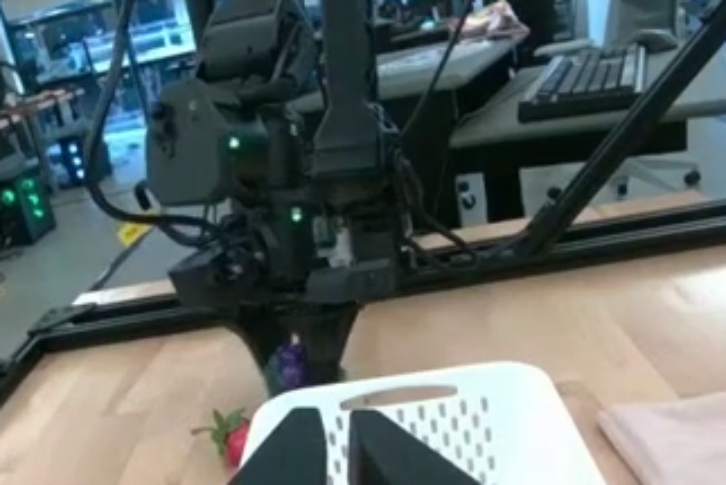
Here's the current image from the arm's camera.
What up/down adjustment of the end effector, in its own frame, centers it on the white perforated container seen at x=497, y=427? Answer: down: 5 in
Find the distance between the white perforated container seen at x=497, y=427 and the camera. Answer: roughly 15 in
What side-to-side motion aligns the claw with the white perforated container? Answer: right: 4 in
